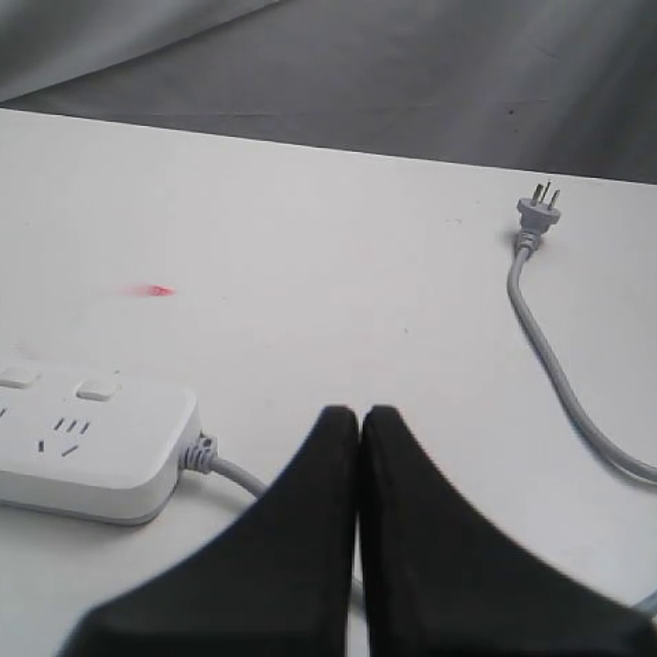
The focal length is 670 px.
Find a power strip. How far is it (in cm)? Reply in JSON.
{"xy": [58, 438], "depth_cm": 30.0}
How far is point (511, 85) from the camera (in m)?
1.150
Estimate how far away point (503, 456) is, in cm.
35.2
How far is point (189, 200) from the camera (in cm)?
57.4
